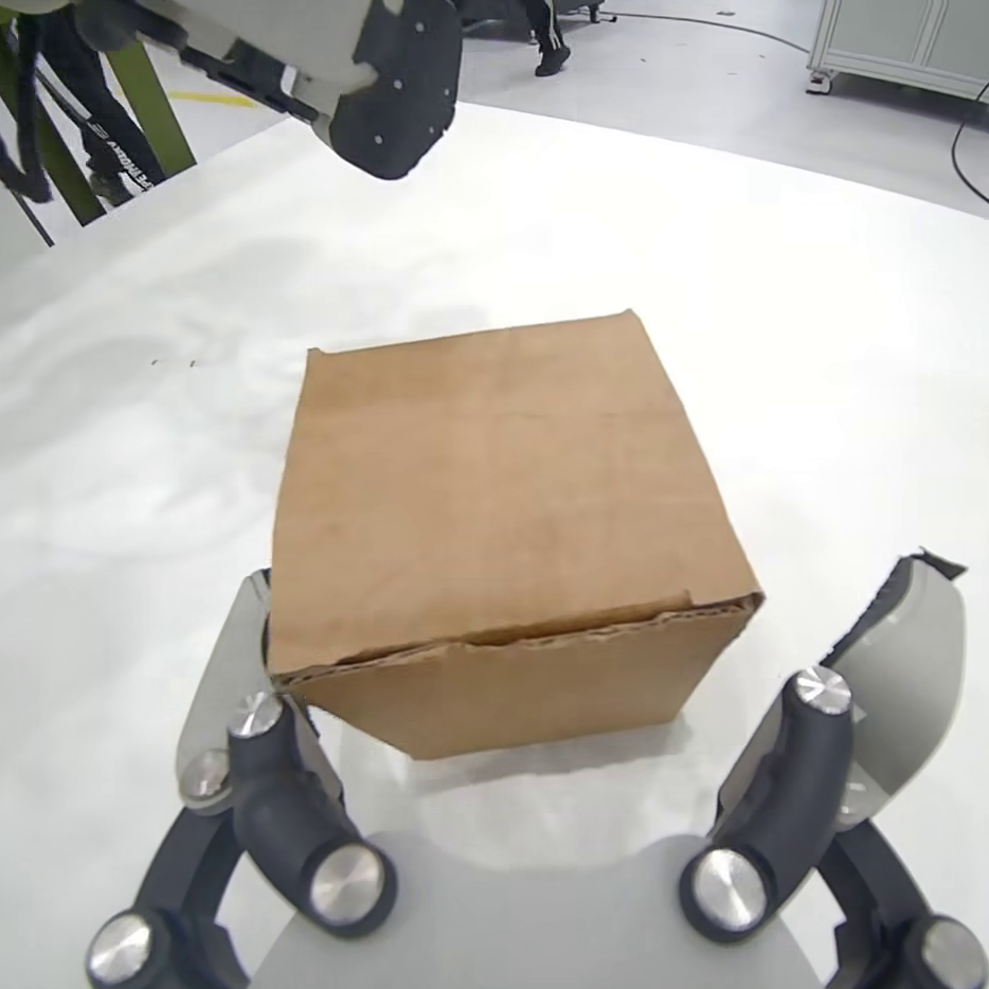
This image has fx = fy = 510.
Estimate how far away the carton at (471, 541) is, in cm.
9.2
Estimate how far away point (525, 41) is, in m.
2.888
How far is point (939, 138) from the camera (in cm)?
190.1
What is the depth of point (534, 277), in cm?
27.7
